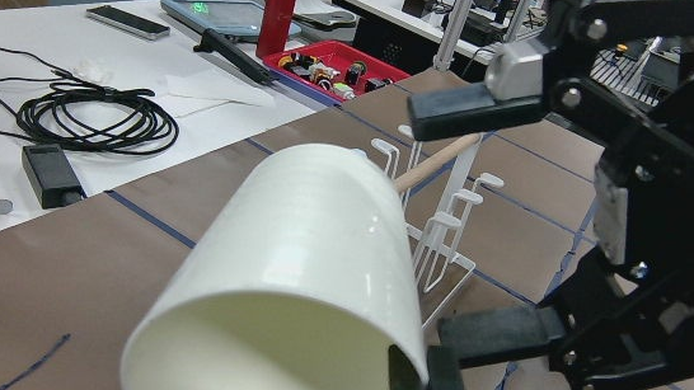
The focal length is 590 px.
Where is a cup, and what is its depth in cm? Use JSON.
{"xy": [267, 338], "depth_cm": 16.3}
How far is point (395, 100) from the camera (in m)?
1.170
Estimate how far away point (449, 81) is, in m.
1.356
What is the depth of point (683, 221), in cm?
18.4
